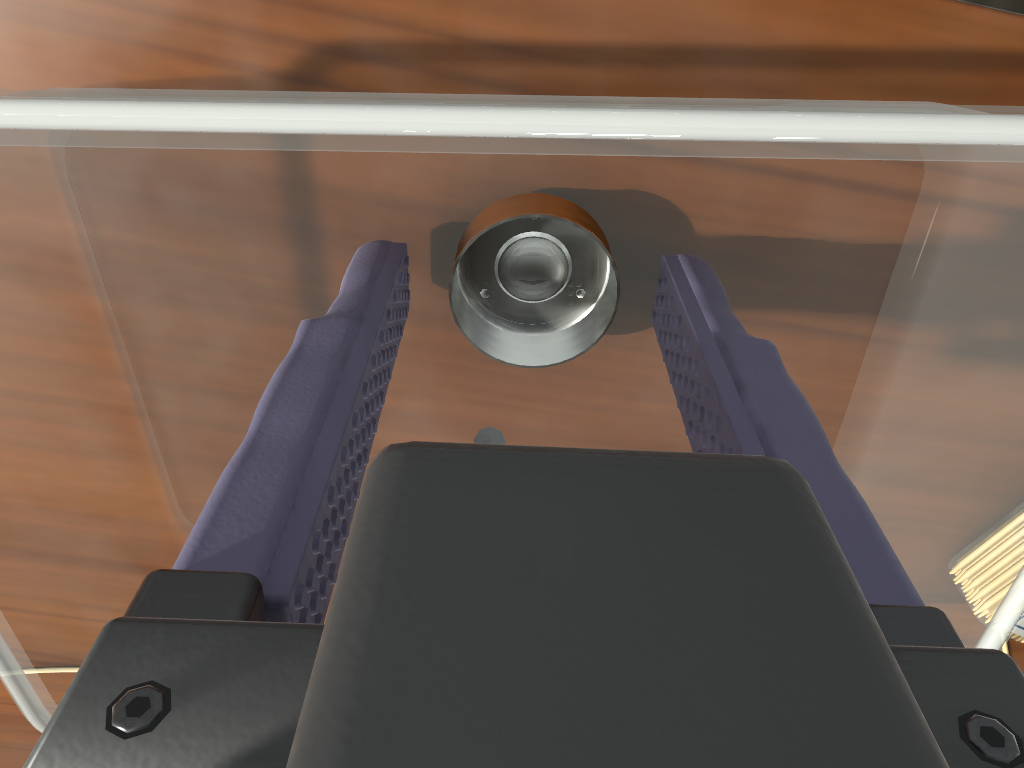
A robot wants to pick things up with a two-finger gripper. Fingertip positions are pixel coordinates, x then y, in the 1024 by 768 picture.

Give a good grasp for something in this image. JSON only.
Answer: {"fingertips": [[405, 273], [661, 262]]}

